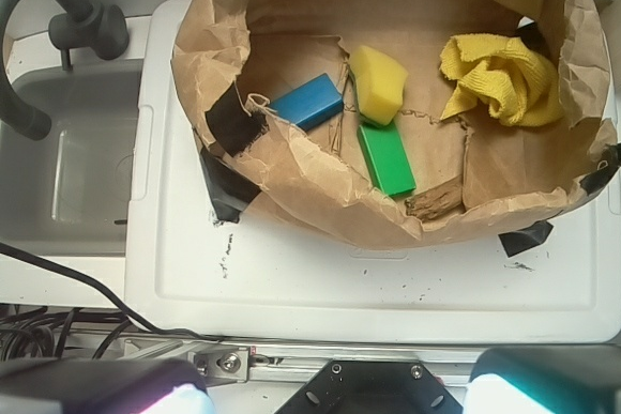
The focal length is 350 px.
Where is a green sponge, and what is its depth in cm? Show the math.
Pixel: (387, 158)
Edges: (375, 125), (399, 196)
Size in the image = √((399 - 375)² + (196 - 125)²) = 75 px
True size ≈ 5.8 cm
Distance from the camera = focal length × true size / size in the image = 350 × 5.8 / 75 = 27.1 cm
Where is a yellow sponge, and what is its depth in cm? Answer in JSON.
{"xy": [380, 83], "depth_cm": 24.8}
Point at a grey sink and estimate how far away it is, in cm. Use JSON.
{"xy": [64, 168], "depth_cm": 32.6}
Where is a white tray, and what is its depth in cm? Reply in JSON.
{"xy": [322, 286], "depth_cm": 27.7}
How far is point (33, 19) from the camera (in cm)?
30.5
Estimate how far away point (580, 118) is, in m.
0.187
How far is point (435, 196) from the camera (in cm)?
27.2
